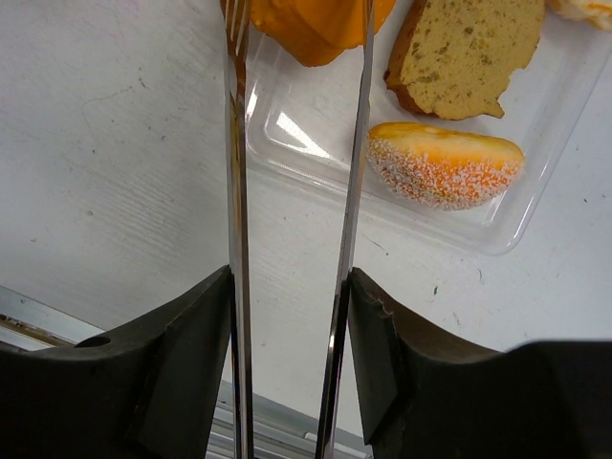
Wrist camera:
What's the forward offset of the brown slice at (457, 53) from the fingertips along the tool axis?
Answer: 0.166 m
To grab the brown slice at (457, 53), do I steer left or right?
Answer: right
For alignment with the orange pastry at (445, 169), would you move the gripper left or right?
Answer: right
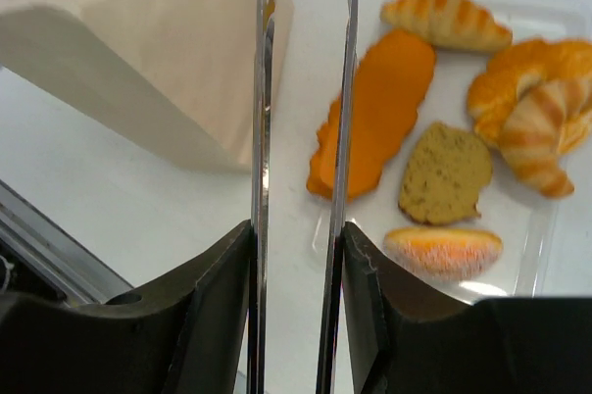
What's the forward offset of the orange pastry at (445, 255) from the fingertips along the tool axis?
Answer: 0.098 m
To grab the orange pastry at (445, 255), do I steer left or right?
Answer: right
For alignment with the golden croissant at (445, 20), would you move the gripper left or right?
Answer: right
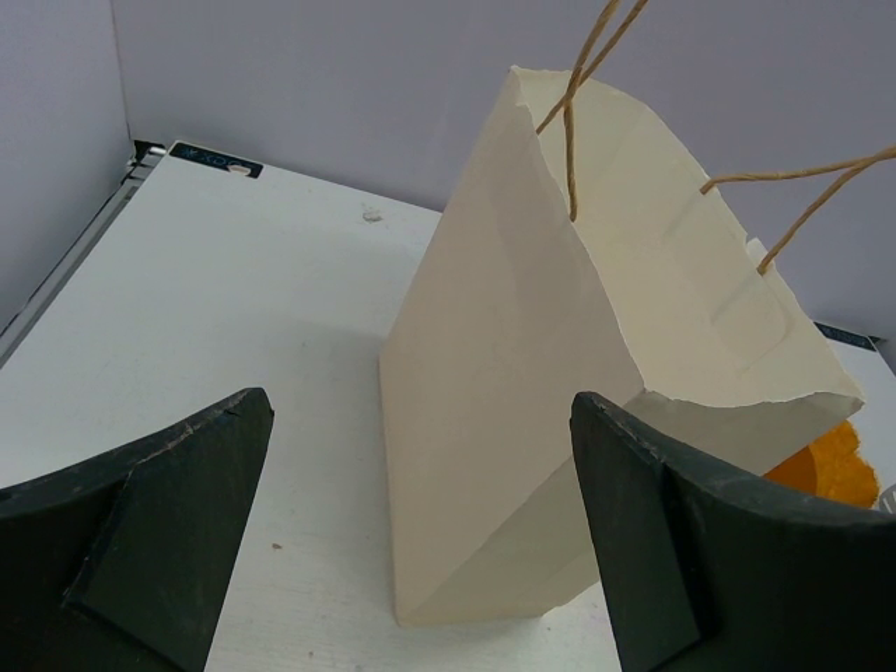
What's the forward offset of the bag at (636, 301) from the fingertips along the tool axis?
Answer: 0.178 m
To grab the bag at (636, 301), do I steer left or right?
Answer: right
